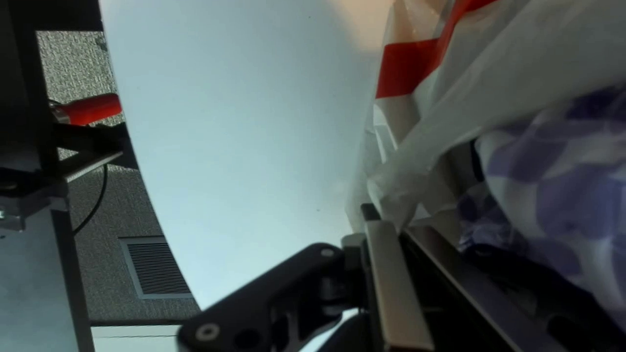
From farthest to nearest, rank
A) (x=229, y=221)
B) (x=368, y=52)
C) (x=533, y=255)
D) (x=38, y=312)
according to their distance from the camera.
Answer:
(x=38, y=312), (x=229, y=221), (x=368, y=52), (x=533, y=255)

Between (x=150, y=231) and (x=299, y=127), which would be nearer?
(x=299, y=127)

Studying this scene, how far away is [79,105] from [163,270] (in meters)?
1.005

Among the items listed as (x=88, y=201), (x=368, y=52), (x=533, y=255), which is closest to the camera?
(x=533, y=255)

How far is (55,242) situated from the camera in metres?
0.232

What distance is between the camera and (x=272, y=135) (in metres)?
0.195

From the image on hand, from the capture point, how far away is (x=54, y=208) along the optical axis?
19.4cm

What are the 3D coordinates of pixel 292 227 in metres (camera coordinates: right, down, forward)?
(-0.013, 0.030, 0.217)

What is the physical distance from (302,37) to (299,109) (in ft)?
0.115

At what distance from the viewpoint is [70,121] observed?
29.6 cm

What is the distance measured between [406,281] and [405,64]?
0.352 ft

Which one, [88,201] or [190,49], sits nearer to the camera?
[190,49]

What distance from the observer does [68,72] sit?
0.945 metres

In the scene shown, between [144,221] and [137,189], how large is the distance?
10.9 cm

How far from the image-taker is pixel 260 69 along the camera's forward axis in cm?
18.2

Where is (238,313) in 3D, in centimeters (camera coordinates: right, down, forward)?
(-1.8, 3.3, 8.7)

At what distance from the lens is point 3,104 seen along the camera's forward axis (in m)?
0.193

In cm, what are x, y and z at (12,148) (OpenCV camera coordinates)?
(-17.1, -1.7, 20.3)

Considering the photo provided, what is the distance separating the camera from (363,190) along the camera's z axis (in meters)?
0.203

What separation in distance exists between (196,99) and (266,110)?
0.037 metres

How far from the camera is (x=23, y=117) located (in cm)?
19.5

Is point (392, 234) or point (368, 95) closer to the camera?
point (392, 234)

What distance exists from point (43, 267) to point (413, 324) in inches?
10.35
